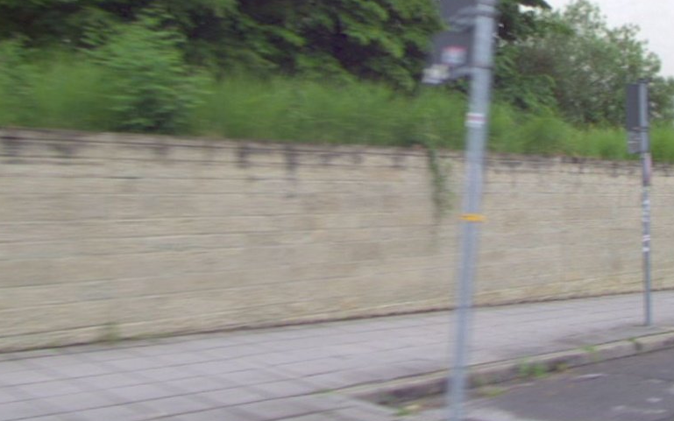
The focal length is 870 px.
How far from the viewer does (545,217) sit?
557 inches

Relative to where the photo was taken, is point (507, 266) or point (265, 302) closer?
point (265, 302)

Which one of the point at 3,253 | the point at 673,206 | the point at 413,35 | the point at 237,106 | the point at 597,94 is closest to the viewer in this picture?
the point at 3,253

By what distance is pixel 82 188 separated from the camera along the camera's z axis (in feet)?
28.8

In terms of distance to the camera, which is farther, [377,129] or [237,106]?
[377,129]

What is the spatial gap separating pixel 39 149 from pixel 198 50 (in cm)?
445

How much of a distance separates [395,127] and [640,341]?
443 centimetres

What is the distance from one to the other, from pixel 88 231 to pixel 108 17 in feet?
13.3

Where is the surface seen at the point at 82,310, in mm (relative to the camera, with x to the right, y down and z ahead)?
(-2503, 953, 8695)

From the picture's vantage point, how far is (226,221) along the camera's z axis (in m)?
9.92

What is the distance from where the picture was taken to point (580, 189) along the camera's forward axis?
14854mm

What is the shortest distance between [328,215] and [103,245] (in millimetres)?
3036

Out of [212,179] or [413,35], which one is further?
[413,35]

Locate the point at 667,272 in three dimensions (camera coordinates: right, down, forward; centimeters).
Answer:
(650, 118, 1683)

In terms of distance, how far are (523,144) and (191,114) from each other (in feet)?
22.6

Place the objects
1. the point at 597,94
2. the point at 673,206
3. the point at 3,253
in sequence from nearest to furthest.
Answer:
the point at 3,253 → the point at 673,206 → the point at 597,94

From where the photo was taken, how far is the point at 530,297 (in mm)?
13788

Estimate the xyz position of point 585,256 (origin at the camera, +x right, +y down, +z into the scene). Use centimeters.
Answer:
(430, 77, 1489)

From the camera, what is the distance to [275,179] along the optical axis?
1039 centimetres

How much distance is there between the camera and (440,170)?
12.4 metres

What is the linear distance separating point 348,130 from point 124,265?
4016 millimetres

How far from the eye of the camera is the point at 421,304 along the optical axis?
39.4 ft

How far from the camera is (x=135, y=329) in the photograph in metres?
9.09
